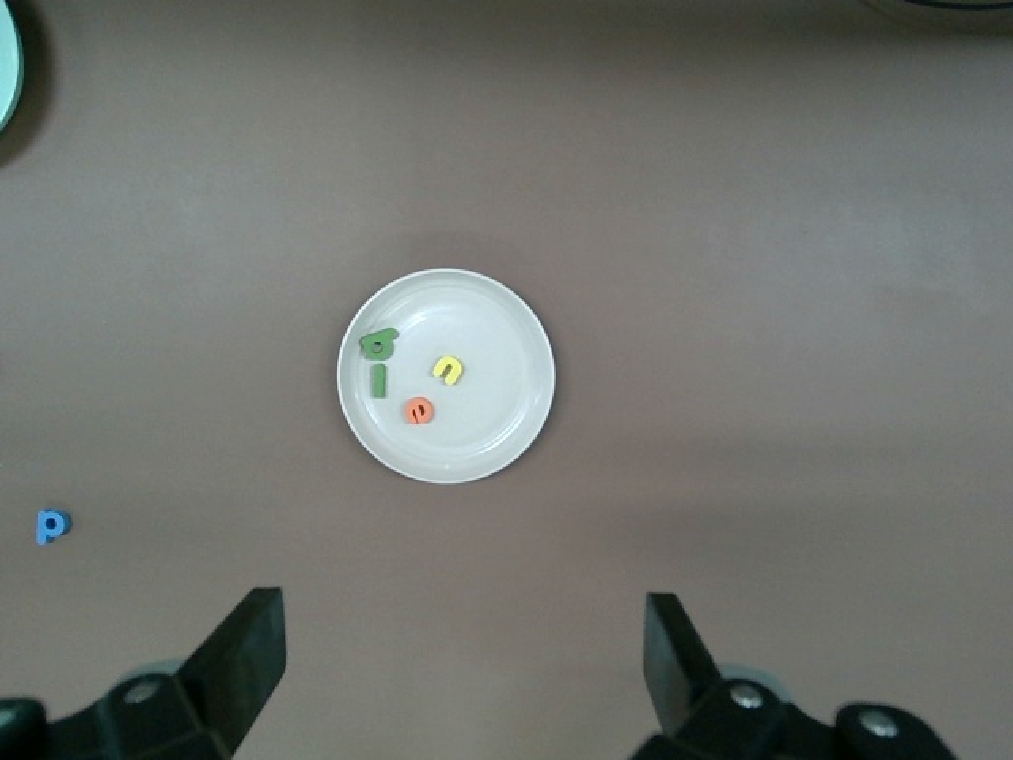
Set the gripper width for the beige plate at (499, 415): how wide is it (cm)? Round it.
Approx. 20 centimeters

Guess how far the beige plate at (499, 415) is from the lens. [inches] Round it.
Approx. 23 inches

